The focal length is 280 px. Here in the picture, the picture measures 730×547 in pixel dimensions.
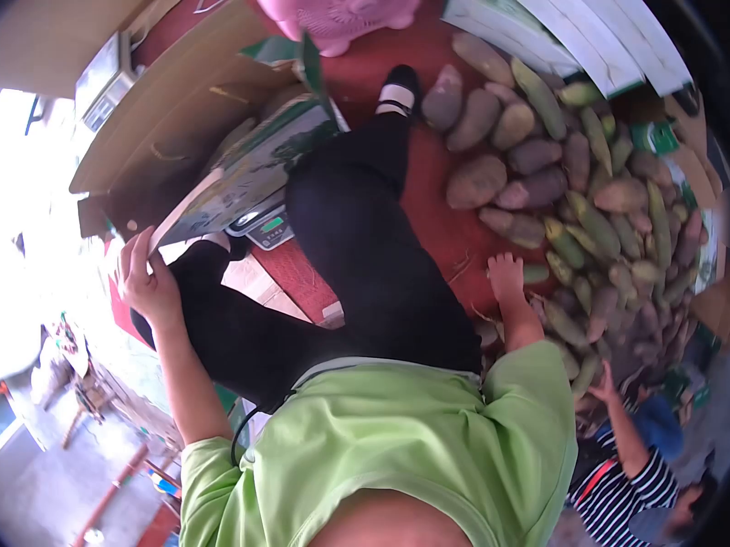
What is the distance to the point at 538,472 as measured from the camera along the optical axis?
138mm

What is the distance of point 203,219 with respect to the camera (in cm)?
42.1

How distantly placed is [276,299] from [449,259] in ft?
1.549

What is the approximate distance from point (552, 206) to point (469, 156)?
281mm

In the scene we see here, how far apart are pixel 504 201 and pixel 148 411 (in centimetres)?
202.0

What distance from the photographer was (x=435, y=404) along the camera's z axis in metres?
0.237

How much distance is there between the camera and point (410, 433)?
0.200 m

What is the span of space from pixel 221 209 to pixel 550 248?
0.752m

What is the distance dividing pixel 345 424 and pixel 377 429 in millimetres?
33

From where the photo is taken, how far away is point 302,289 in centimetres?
73.9

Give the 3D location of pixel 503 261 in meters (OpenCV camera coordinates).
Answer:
(0.315, -0.026, 0.581)

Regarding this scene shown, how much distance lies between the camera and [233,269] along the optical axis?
740mm

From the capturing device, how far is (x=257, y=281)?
2.430 feet

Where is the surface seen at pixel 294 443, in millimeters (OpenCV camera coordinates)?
(-66, 166, 230)

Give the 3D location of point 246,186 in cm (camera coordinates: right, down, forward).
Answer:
(-19.3, -14.3, 41.5)

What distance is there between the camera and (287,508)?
15.6 centimetres

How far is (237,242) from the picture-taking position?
0.648m
